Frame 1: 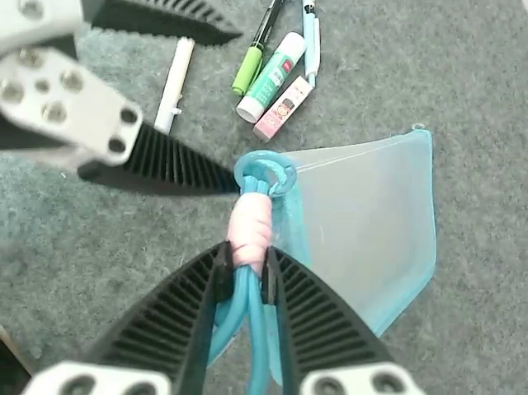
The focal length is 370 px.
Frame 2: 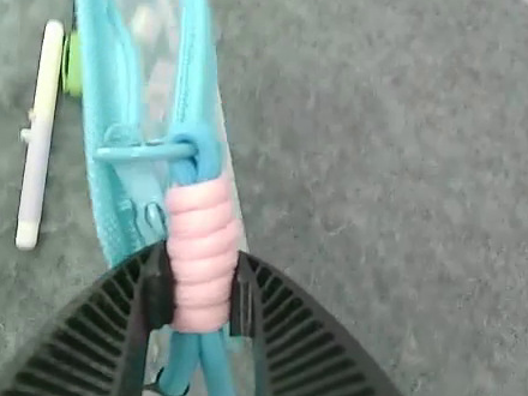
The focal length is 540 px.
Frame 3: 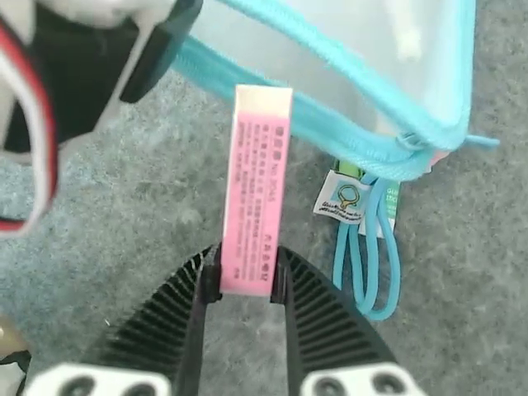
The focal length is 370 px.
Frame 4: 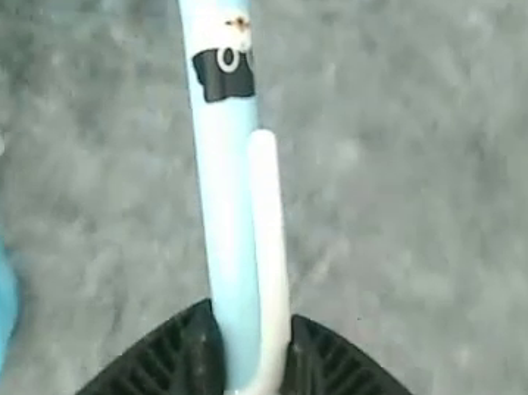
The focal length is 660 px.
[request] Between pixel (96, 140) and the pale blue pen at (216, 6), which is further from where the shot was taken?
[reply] pixel (96, 140)
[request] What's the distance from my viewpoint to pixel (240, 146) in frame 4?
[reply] 12.0 centimetres
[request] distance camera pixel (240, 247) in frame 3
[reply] 12.3 centimetres
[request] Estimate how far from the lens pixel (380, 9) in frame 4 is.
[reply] 15.9 centimetres
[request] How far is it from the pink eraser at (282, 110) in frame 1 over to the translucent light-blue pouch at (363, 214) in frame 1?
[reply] 10.6 centimetres
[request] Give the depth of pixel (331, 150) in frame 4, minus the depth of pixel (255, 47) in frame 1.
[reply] -13.7 centimetres
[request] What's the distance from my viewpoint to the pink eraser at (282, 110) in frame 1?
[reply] 30.3 centimetres
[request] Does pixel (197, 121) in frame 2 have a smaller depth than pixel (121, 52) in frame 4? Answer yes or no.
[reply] yes
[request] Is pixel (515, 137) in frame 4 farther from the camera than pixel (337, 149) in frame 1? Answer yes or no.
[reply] no
